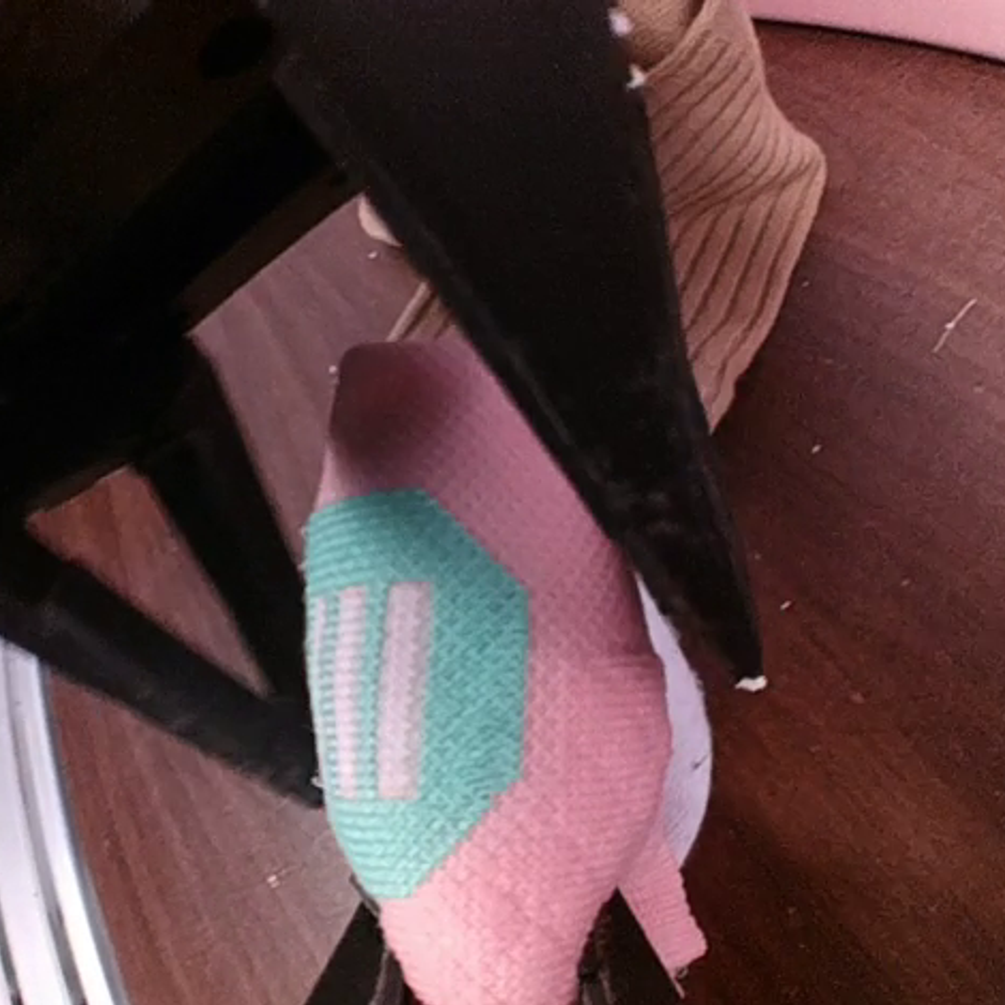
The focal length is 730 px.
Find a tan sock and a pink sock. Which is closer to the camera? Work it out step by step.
Tan sock: at (740, 176), depth ≈ 13.8 cm
Pink sock: at (495, 732), depth ≈ 6.9 cm
Comparison: 6.9 < 13.8
Closer to the camera: pink sock
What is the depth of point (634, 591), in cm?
7.9
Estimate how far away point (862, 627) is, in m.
0.10
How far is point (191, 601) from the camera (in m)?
0.17
